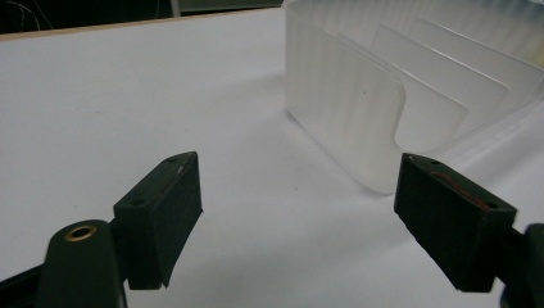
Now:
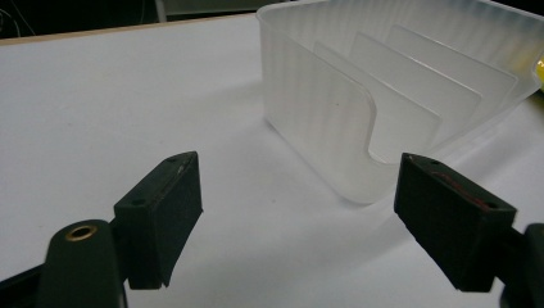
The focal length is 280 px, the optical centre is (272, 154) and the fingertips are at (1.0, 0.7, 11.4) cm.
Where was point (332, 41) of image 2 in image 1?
[355, 33]
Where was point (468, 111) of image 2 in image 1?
[495, 102]
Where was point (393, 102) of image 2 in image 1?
[417, 91]
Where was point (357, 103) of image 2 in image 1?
[386, 91]
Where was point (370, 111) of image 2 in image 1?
[399, 98]
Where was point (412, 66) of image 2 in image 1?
[436, 57]
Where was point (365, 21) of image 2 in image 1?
[387, 13]
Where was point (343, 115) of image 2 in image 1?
[370, 103]
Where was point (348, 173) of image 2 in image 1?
[371, 163]
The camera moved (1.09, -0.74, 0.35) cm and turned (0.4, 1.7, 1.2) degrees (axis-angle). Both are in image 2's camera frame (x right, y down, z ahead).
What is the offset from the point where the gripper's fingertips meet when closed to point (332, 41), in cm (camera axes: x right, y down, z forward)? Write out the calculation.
Match in image 1: (355, 33)
Lens distortion: small
With the camera's turn undone = (355, 33) rotated by (-0.4, -1.7, -1.2) degrees = (343, 35)
Parallax in x = 343 - 332 = 11 px
Pixels from centre = 343 - 272 = 71 px
Depth = (focal length × move right - pixels from centre × move ahead) / parallax = (280 × 1.09 - 71 × 0.35) / 11 = (305.2 - 24.85) / 11 = 280.35 / 11 = 25.5 cm
Right of the camera = (x - centre x) × depth / focal length = (332 - 272) × 25.5 / 280 = 5.5 cm
Down from the camera = (y - centre y) × depth / focal length = (41 - 154) × 25.5 / 280 = -10.3 cm
Offset = (right, down, depth) - fingertips = (5.5, -10.3, 25.5) - (1.0, 0.7, 11.4) = (4.5, -11.0, 14.1) cm
Would the fingertips close on that exact spot? no
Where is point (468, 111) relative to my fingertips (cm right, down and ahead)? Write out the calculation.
Match in image 1: (495, 102)
Lens distortion: small
With the camera's turn undone = (495, 102) rotated by (-0.4, -1.7, -1.2) degrees = (480, 101)
Parallax in x = 480 - 468 = 12 px
Pixels from centre = 480 - 272 = 208 px
Depth = (focal length × move right - pixels from centre × move ahead) / parallax = (280 × 1.09 - 208 × 0.35) / 12 = (305.2 - 72.8) / 12 = 232.4 / 12 = 19.4 cm
Right of the camera ≈ 13.8 cm
Down from the camera ≈ -3.0 cm
Offset = (right, down, depth) - fingertips = (13.8, -3.0, 19.4) - (1.0, 0.7, 11.4) = (12.8, -3.7, 8.0) cm
Would the fingertips close on that exact spot? no
